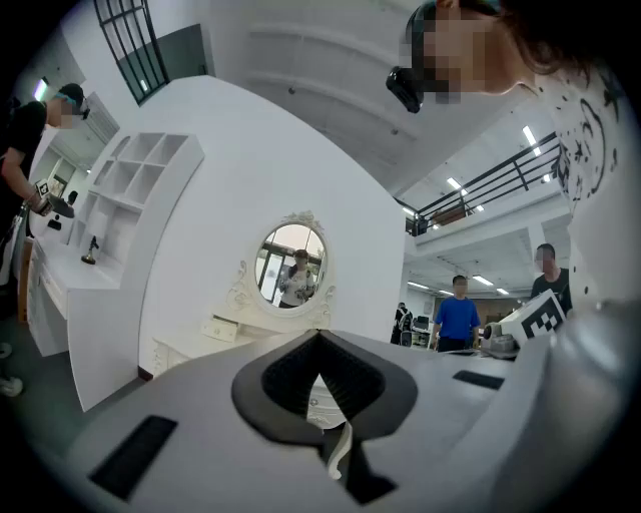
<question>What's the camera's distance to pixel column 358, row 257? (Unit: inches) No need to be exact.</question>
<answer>The camera sees pixel column 358, row 257 at a depth of 43 in.</answer>
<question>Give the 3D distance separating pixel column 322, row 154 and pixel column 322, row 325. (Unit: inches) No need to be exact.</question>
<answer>In the real scene, pixel column 322, row 154 and pixel column 322, row 325 are separated by 54 in, point to point.</answer>
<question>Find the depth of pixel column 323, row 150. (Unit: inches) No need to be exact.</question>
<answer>The distance between the lens and pixel column 323, row 150 is 48 in.</answer>
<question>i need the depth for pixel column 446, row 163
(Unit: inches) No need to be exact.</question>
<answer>From where the picture was taken, pixel column 446, row 163 is about 126 in away.</answer>
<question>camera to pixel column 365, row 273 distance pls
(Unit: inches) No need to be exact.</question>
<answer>The z-distance from the camera to pixel column 365, row 273 is 43 in.</answer>
